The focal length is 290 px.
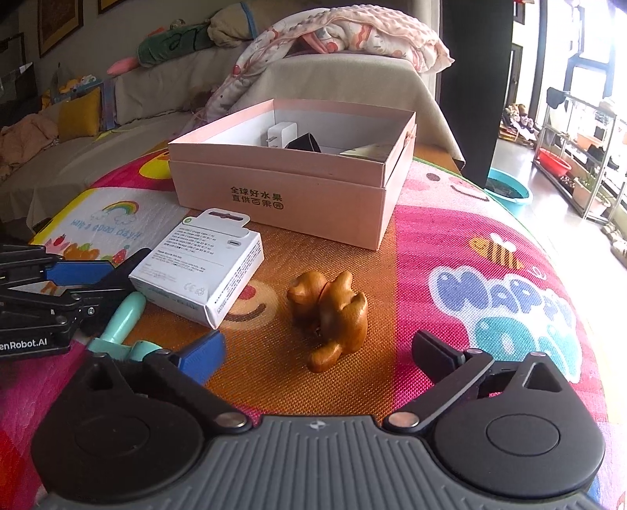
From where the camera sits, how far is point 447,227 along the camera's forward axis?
0.762ft

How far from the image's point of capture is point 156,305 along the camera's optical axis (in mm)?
172

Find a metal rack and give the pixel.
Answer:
[579, 156]

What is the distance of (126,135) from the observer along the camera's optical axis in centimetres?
81.9

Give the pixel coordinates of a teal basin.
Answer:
[509,192]

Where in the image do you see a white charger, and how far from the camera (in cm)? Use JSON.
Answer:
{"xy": [280, 133], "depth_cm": 34.1}

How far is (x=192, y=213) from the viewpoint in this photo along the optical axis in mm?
258

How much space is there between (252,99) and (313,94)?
10.2 centimetres

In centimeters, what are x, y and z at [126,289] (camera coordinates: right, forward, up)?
(-12.6, 16.3, -1.6)

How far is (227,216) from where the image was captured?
0.204 m

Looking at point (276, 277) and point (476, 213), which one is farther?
point (476, 213)

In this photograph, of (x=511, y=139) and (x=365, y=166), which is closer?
(x=365, y=166)

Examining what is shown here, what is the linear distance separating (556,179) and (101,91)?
3.094 m

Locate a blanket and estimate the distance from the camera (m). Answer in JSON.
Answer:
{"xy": [352, 35], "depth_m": 0.379}

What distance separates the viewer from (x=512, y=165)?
6.011 feet

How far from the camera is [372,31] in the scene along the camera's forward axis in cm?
37.8

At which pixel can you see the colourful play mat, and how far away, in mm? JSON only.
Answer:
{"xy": [489, 283], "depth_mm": 182}

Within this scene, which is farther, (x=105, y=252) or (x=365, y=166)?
(x=105, y=252)

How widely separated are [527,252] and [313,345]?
0.210 m

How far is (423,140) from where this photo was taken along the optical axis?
42.2cm

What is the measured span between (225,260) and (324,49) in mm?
437

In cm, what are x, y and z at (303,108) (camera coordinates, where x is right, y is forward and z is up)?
(-1.8, 34.9, 20.8)

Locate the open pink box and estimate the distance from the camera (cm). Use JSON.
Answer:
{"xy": [282, 188], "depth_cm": 20.6}
